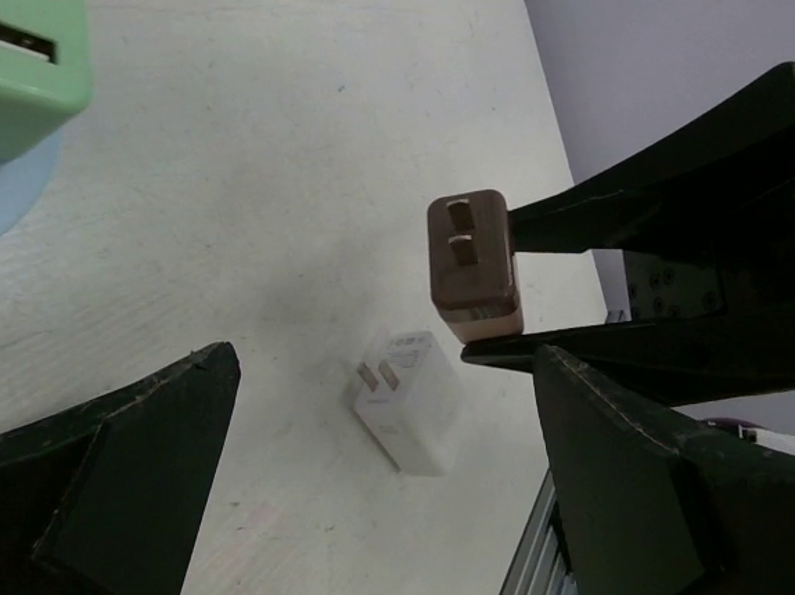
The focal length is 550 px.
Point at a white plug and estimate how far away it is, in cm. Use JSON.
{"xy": [410, 400], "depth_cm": 26.1}
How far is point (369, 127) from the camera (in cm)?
31.7
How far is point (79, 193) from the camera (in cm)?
17.5
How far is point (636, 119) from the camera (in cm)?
65.1
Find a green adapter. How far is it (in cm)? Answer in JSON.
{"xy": [29, 42], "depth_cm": 10.0}
